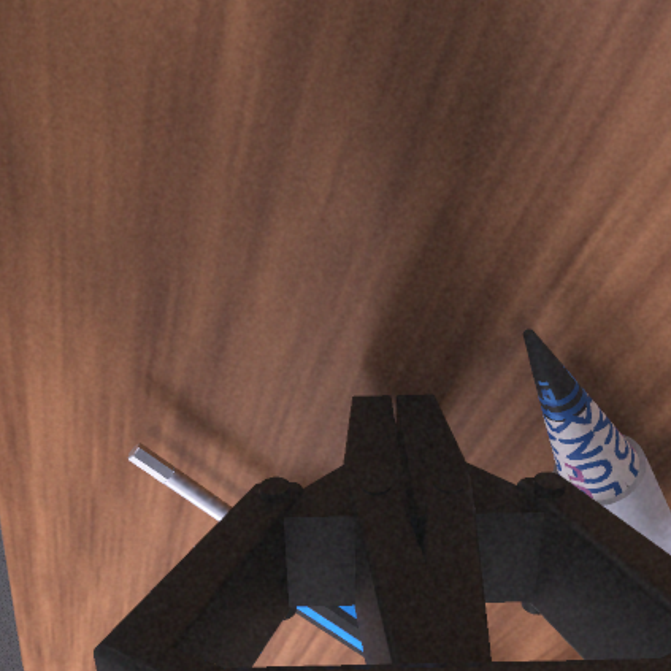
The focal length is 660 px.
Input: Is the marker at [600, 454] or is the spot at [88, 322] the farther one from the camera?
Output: Between the marker at [600, 454] and the spot at [88, 322], the one lying at greater depth is the spot at [88, 322].
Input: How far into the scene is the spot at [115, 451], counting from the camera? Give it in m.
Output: The range from the camera to the spot at [115, 451] is 0.169 m.
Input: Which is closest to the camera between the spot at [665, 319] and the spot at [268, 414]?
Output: Weighing the spot at [665, 319] against the spot at [268, 414] for camera distance, the nearer is the spot at [665, 319].
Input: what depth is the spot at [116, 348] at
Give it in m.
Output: From the lens, the spot at [116, 348] is about 0.142 m away.
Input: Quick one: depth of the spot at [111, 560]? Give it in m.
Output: Relative to the camera, the spot at [111, 560] sits at a depth of 0.210 m.
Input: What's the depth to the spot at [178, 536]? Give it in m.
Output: The estimated depth of the spot at [178, 536] from the camera is 0.192 m.
